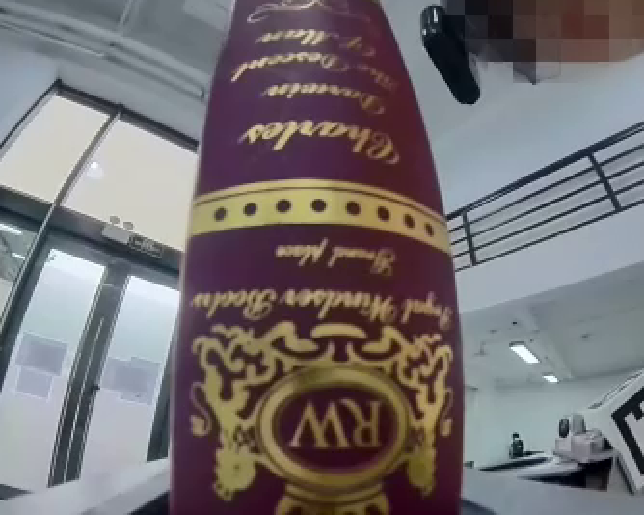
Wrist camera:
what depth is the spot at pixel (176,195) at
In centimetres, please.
The camera is separated from the spot at pixel (176,195) by 336 cm.
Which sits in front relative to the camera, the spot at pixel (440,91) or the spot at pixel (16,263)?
The nearer to the camera, of the spot at pixel (440,91) and the spot at pixel (16,263), is the spot at pixel (16,263).
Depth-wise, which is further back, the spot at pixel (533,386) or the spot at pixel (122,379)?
Comparing how far the spot at pixel (533,386) and the spot at pixel (122,379) are from the camera, the farther is the spot at pixel (533,386).
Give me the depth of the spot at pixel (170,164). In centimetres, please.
The spot at pixel (170,164) lies at roughly 348 cm from the camera.
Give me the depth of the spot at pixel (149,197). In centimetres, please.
Along the camera's viewing axis, the spot at pixel (149,197) is 310 cm out.
